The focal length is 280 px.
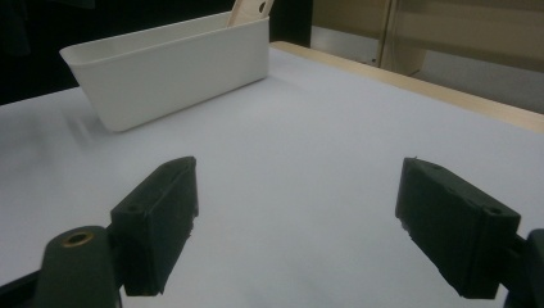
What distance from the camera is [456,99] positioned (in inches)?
16.30

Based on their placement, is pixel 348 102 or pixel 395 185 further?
pixel 348 102

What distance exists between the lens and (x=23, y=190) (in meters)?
0.28

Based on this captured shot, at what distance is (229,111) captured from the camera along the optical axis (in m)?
0.39

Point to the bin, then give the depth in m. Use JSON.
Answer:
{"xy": [173, 67], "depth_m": 0.355}

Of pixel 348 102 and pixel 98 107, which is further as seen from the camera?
pixel 348 102

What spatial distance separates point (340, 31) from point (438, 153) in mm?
1765

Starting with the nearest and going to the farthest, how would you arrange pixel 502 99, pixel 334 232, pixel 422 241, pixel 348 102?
pixel 422 241, pixel 334 232, pixel 348 102, pixel 502 99

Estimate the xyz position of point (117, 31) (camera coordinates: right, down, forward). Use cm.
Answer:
(-34.5, -27.4, 62.0)

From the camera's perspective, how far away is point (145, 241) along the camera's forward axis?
64 millimetres

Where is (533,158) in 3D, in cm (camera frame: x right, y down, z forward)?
(25.9, 0.5, 27.4)

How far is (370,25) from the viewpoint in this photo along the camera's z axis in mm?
1616

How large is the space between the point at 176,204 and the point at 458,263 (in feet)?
0.25

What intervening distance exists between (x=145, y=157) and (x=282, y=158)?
155 millimetres

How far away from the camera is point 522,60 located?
1168mm

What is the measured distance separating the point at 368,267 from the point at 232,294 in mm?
97

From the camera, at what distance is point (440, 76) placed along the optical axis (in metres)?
1.90

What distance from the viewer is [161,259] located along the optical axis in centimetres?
7.0
